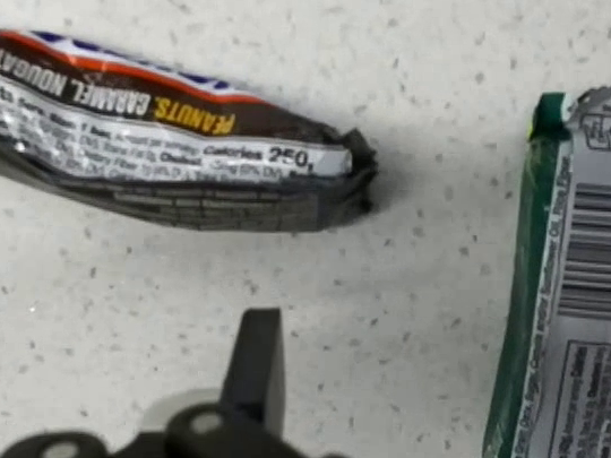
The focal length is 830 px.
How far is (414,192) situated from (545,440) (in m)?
0.070

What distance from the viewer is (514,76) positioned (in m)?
0.200

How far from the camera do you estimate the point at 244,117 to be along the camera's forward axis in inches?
7.51

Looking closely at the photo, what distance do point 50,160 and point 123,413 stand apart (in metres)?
0.085

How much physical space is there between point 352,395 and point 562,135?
0.095 meters

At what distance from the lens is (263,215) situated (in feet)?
0.632

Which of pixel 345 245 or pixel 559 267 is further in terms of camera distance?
pixel 345 245

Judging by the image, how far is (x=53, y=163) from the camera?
0.194 meters

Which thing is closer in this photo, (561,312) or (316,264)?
(561,312)

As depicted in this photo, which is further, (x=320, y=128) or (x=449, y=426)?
(x=449, y=426)

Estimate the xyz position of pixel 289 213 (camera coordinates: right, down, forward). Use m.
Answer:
(-0.004, -0.004, 0.193)

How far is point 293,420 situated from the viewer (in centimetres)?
23.7

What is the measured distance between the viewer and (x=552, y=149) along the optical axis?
0.182 metres

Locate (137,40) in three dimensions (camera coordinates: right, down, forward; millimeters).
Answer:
(-42, -47, 210)

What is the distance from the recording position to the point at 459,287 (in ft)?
0.717

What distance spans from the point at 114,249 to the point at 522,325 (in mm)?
110

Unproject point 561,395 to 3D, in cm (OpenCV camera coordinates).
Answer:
(6.2, 4.0, 19.6)

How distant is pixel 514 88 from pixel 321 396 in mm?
100

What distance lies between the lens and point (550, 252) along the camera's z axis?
186mm

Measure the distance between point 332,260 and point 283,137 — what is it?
0.158 feet

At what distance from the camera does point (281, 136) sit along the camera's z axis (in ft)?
0.606
